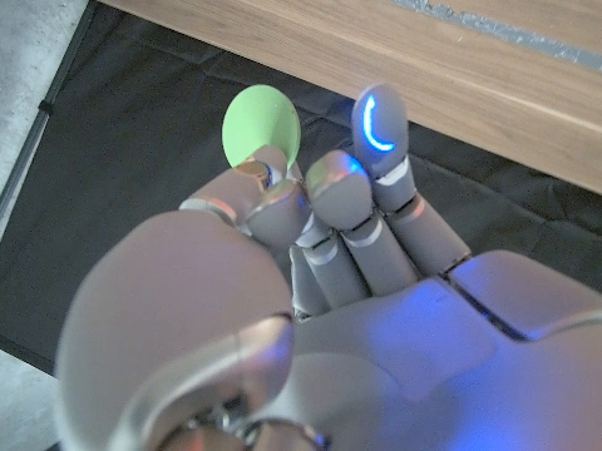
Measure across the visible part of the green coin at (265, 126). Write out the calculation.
True size ≈ 3.8 cm
Edges: (222, 125), (300, 127)
Size in the image = √((300 - 222)² + (127 - 125)²) = 78 px
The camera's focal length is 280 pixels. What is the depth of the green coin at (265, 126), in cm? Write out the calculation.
Distance = focal length × true size / size in the image = 280 × 3.8 / 78 = 13.6 cm
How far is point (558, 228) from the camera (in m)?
0.585
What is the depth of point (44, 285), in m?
0.663
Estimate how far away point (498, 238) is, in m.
0.596
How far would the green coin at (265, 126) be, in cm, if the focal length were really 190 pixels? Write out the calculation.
Distance = focal length × true size / size in the image = 190 × 3.8 / 78 = 9.3 cm
